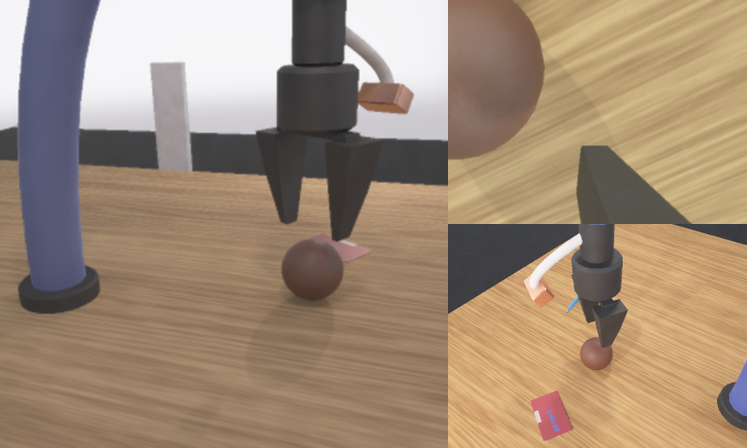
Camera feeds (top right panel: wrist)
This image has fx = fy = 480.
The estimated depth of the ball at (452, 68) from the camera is 14.0 centimetres.
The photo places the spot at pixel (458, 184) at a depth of 24.2 centimetres.
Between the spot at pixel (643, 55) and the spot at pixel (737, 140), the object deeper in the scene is the spot at pixel (737, 140).
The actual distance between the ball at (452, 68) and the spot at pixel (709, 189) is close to 17.3 centimetres.
